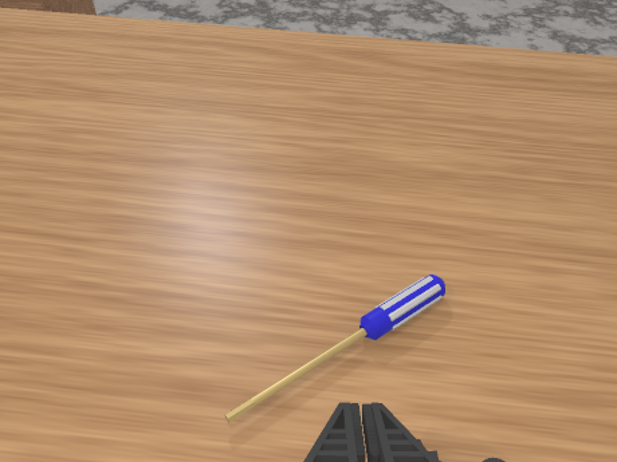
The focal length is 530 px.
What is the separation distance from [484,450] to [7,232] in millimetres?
220

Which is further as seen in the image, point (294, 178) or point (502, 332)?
point (294, 178)

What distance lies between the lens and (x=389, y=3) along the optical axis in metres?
2.63

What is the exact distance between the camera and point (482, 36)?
94.08 inches

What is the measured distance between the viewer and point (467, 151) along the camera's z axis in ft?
0.96

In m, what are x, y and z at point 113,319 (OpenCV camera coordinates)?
(-0.077, 0.035, 0.211)

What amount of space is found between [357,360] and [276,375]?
0.03 m

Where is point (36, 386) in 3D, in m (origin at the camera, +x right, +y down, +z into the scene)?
(-0.097, 0.055, 0.191)

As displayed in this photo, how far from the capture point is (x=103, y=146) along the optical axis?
291 millimetres

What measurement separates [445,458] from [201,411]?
3.32 inches

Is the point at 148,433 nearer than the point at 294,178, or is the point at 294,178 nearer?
the point at 148,433

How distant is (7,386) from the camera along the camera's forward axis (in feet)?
0.62

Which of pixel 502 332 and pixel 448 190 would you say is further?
pixel 448 190

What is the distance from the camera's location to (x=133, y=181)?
10.65 inches

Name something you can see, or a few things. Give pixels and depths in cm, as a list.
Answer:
- screwdriver [368,328]: 19.9 cm

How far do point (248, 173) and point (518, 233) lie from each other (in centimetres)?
13.7

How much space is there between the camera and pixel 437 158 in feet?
0.95

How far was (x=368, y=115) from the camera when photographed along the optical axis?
0.32m
